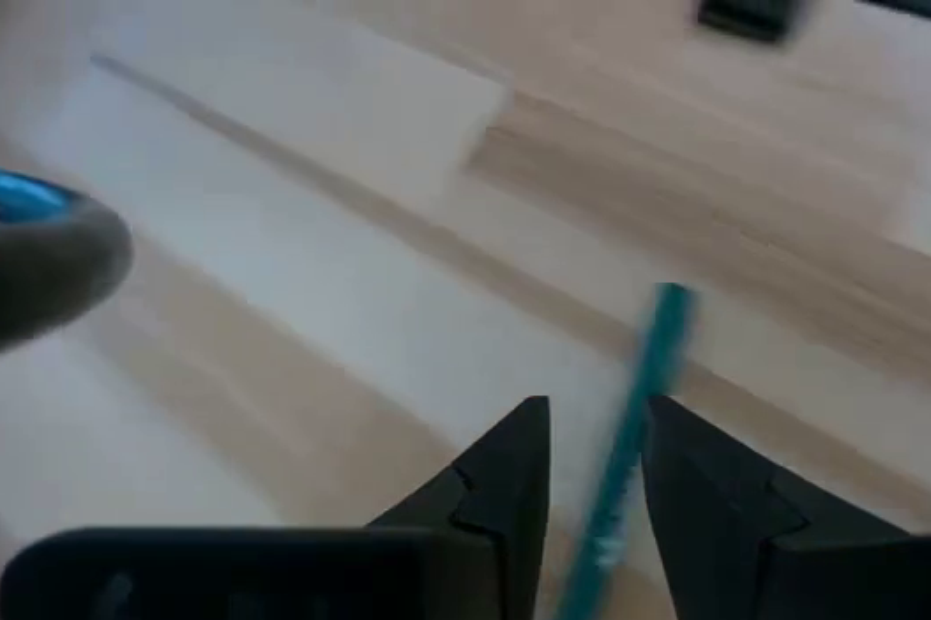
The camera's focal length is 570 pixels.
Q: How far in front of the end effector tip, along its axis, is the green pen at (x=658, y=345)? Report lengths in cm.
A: About 1.7 cm along the axis.
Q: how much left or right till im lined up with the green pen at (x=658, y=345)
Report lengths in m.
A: About 0.014 m right.
